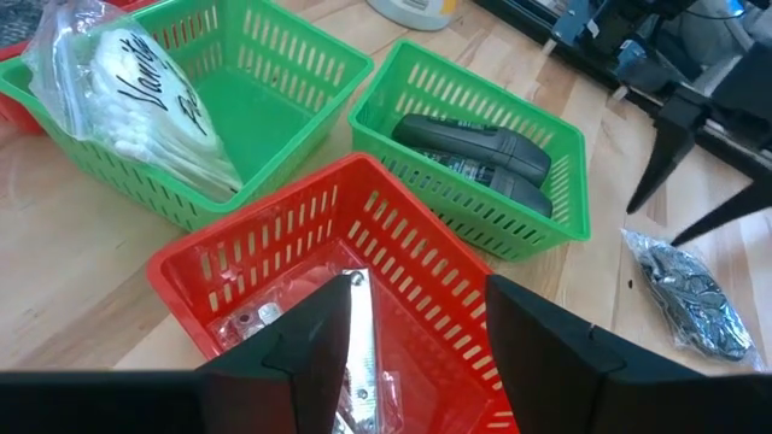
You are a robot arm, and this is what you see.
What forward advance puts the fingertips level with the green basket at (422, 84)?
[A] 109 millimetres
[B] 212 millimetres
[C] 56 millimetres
[B] 212 millimetres
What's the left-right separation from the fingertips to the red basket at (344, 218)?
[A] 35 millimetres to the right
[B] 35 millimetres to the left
[B] 35 millimetres to the left
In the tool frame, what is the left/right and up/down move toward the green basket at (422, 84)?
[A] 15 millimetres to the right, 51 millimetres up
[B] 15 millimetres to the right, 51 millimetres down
[A] 15 millimetres to the right, 51 millimetres up
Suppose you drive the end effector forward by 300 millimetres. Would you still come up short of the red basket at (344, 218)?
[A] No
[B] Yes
[A] No
